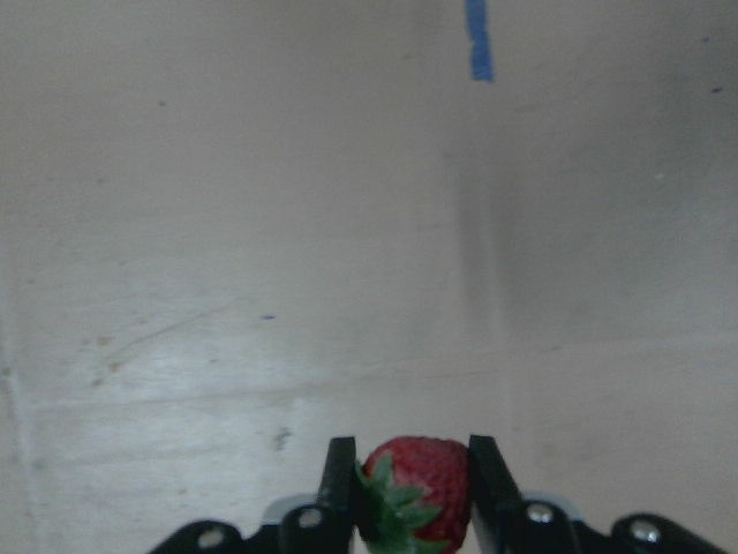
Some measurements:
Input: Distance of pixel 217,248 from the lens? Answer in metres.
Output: Roughly 0.259 meters from the viewpoint.
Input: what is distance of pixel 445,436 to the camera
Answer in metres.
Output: That's 0.266 meters.
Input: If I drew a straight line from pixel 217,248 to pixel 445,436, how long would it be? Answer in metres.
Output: It comes to 0.146 meters.
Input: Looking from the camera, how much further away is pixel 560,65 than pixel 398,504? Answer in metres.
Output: My estimate is 0.130 meters.
